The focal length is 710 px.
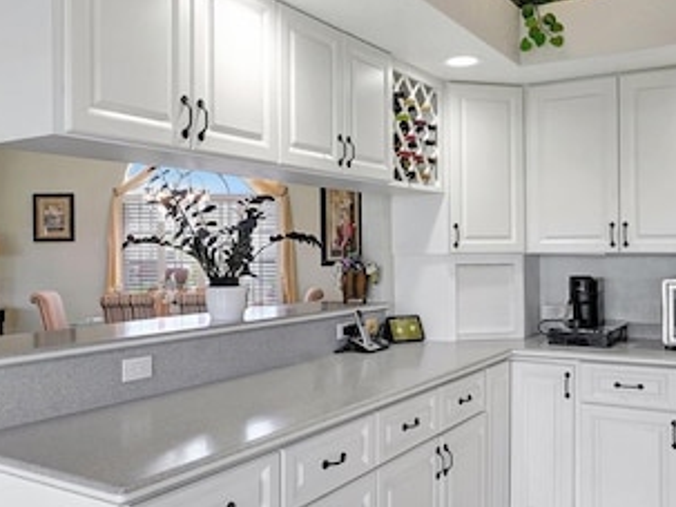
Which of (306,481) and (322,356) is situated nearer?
(306,481)

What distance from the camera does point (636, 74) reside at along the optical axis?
11.4ft

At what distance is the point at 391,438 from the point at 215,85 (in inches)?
49.7

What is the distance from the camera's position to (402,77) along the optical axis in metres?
3.32

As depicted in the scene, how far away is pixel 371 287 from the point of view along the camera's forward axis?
3811 mm

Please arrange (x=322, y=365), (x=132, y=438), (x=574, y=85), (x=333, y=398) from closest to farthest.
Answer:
(x=132, y=438) → (x=333, y=398) → (x=322, y=365) → (x=574, y=85)

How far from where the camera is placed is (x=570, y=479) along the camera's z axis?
326 cm

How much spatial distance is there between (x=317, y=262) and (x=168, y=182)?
2005 mm

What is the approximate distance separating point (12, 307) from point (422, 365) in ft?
21.6

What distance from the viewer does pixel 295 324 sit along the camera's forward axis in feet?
9.80

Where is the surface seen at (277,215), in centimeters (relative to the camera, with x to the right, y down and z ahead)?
(-74, -45, 879)

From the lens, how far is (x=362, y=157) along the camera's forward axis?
300cm

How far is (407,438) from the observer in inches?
94.7

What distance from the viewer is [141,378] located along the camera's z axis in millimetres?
2267

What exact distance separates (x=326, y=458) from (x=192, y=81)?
1.18 m

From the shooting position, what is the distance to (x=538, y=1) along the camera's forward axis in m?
3.39

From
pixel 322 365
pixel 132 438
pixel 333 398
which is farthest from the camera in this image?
pixel 322 365

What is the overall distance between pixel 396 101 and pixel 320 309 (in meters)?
1.02

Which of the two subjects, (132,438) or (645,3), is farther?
(645,3)

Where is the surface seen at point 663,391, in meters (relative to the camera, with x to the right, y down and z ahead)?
(1.42, 0.61, 3.08)

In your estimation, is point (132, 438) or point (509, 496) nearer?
point (132, 438)

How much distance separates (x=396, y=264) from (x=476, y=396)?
1.04 meters

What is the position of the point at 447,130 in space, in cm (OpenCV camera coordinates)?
(56, -62, 367)
